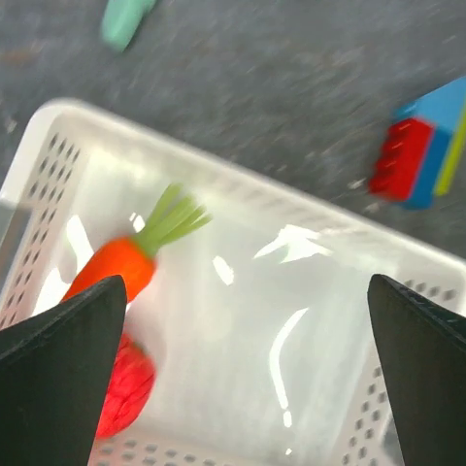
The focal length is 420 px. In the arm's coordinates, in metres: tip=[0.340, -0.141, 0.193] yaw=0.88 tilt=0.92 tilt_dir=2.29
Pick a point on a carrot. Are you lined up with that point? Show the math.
Carrot: at (123, 257)
Spot straight below the gripper: (204, 263)
Offset right in the picture ≈ -0.057 m
Offset up in the picture ≈ 0.006 m
Picture right, in the arm's axes = (cos(yaw), sin(yaw)) = (cos(0.88), sin(0.88)) = (0.637, 0.771)
Picture up, in the arm's axes = (-sin(yaw), cos(yaw)) = (-0.771, 0.637)
Move = offset right * picture right + offset up * picture up = -0.057 * (0.637, 0.771) + 0.006 * (-0.771, 0.637) = (-0.041, -0.040) m
Target = tip + move = (0.340, -0.141) + (-0.041, -0.040) = (0.299, -0.181) m
Distance to move = sqrt((-0.041)^2 + (-0.040)^2) = 0.057 m
Lined up (within 0.02 m)? 0.057 >= 0.02, so no
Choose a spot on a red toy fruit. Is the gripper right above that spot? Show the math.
Red toy fruit: at (132, 374)
Spot straight below the gripper: (204, 263)
Offset right in the picture ≈ -0.050 m
Offset up in the picture ≈ -0.066 m
Picture right, in the arm's axes = (cos(yaw), sin(yaw)) = (cos(0.88), sin(0.88)) = (0.637, 0.771)
Picture up, in the arm's axes = (-sin(yaw), cos(yaw)) = (-0.771, 0.637)
Move = offset right * picture right + offset up * picture up = -0.050 * (0.637, 0.771) + (-0.066) * (-0.771, 0.637) = (0.019, -0.081) m
Target = tip + move = (0.340, -0.141) + (0.019, -0.081) = (0.359, -0.222) m
Distance to move = sqrt(0.019^2 + (-0.081)^2) = 0.083 m
Lined up (within 0.02 m)? 0.083 >= 0.02, so no
